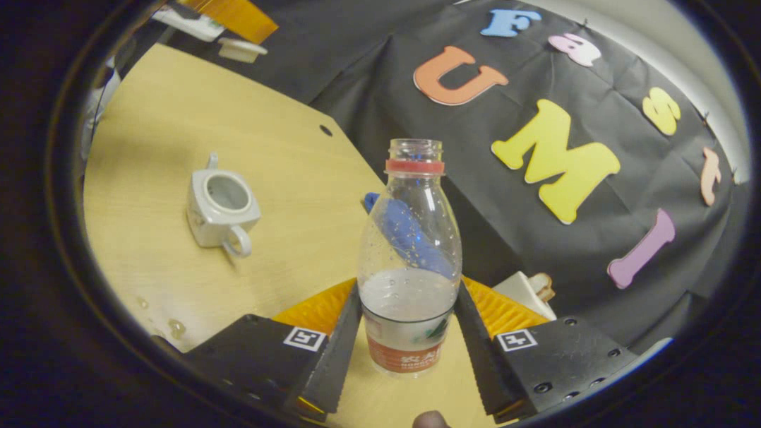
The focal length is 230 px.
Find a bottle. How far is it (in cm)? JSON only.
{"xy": [408, 272], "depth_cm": 10.4}
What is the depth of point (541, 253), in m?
0.57
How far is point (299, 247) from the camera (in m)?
0.24
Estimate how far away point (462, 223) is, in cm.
69.0
